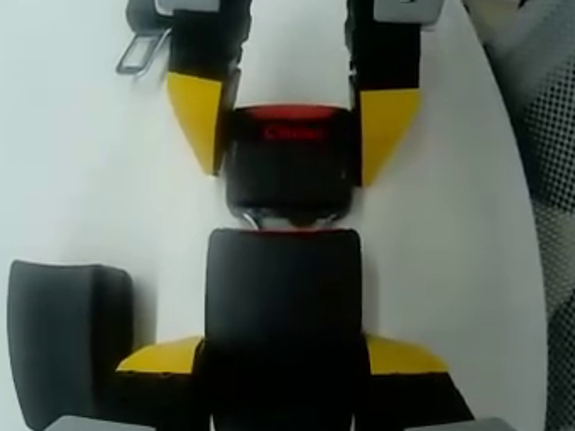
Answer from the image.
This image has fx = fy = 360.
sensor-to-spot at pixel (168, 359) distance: 91 mm
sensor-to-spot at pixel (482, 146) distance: 155 mm
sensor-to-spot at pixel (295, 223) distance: 138 mm
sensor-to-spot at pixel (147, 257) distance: 141 mm
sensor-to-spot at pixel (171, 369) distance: 86 mm
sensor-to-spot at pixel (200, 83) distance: 116 mm
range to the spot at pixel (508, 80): 175 mm
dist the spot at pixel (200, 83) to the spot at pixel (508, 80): 177 mm
